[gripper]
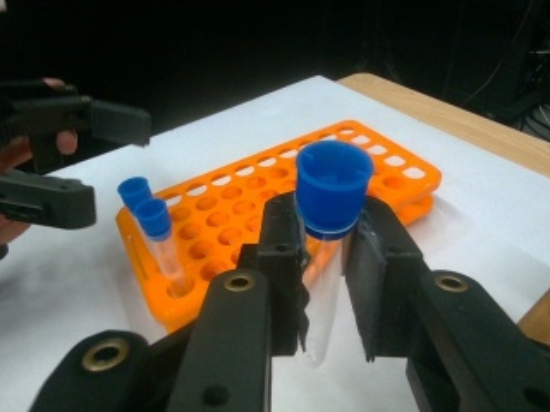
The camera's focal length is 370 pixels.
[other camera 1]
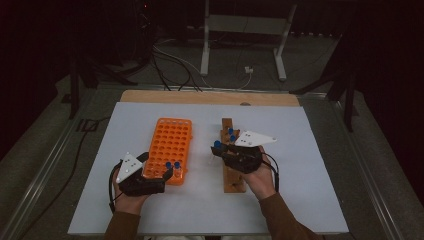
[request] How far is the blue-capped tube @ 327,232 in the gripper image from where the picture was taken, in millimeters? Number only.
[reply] 81
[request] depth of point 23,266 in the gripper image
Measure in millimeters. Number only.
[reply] 333
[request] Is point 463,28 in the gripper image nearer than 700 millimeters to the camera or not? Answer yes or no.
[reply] No.
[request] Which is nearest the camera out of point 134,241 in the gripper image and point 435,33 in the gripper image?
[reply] point 134,241 in the gripper image
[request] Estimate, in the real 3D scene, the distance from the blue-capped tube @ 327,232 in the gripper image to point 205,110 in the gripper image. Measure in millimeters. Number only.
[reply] 1189
